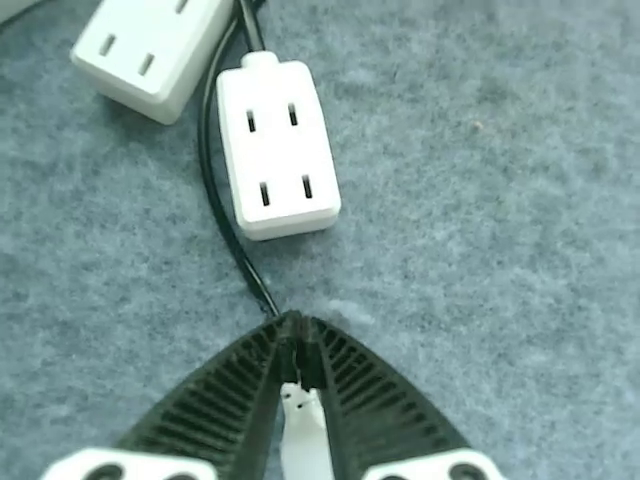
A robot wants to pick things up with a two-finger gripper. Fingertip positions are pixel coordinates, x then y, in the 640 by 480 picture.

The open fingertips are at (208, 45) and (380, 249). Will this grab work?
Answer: No

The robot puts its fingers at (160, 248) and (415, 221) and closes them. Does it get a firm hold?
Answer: Yes

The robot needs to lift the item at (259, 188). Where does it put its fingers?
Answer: [[193, 164], [358, 136]]

